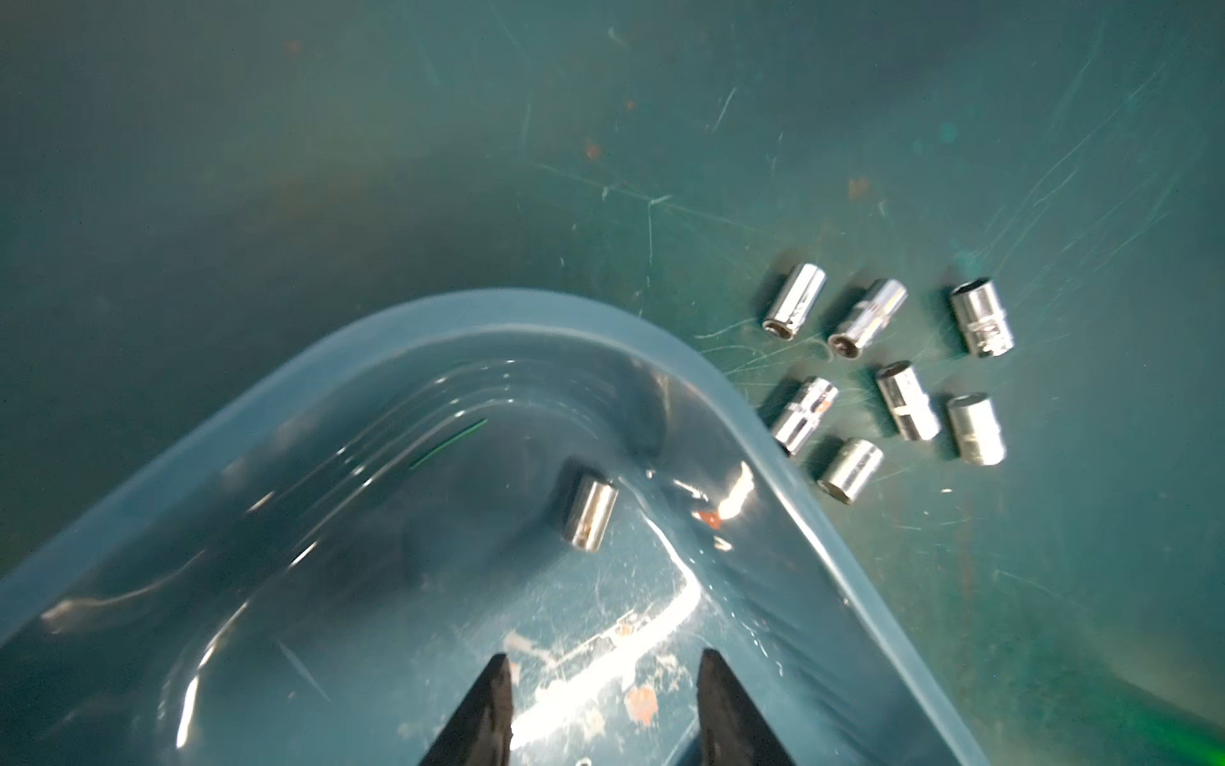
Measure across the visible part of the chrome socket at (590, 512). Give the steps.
Physical size ≈ 2.0 cm
Edges: (579, 549), (601, 481)
Size in pixels = sqrt((601 - 579)^2 + (549 - 481)^2) = 71 px
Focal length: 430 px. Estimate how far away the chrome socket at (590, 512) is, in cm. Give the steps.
Distance from the camera = focal length * physical size / size in pixels = 430 * 2.0 / 71 = 12.1 cm
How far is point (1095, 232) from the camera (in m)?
0.173
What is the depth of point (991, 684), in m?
0.178
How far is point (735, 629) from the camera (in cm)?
14.4
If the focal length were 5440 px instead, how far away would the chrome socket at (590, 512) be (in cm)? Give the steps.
Distance from the camera = focal length * physical size / size in pixels = 5440 * 2.0 / 71 = 153.2 cm
